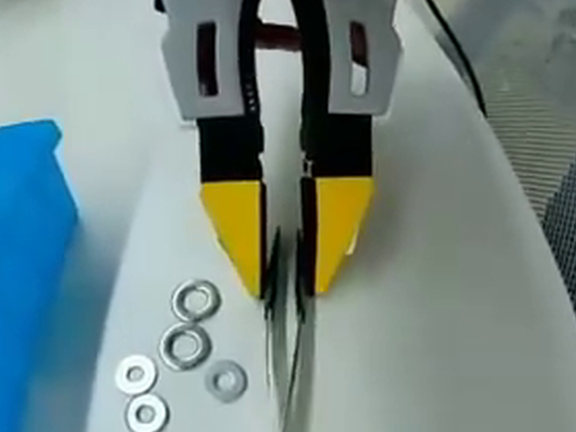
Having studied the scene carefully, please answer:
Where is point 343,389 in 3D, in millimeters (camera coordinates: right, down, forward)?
(20, 60, 144)

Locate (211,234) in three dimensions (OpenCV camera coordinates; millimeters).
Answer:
(-34, 8, 192)

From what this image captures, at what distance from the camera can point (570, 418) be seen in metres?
0.133

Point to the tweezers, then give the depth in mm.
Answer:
(288, 414), 138 mm

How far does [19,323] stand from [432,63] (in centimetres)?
32.0

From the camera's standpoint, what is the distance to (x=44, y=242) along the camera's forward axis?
159 mm

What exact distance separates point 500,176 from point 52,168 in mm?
225

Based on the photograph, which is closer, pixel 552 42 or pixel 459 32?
pixel 552 42

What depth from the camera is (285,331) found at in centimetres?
16.0

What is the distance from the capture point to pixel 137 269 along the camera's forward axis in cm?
17.9

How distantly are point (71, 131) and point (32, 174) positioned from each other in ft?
0.391

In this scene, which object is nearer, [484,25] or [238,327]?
[238,327]

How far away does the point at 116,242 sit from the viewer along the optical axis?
18.9 centimetres

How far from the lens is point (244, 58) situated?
14.4cm

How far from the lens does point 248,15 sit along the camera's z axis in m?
0.142

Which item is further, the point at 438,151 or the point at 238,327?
the point at 438,151

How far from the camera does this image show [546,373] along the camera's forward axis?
0.147 m

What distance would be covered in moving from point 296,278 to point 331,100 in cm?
7.1
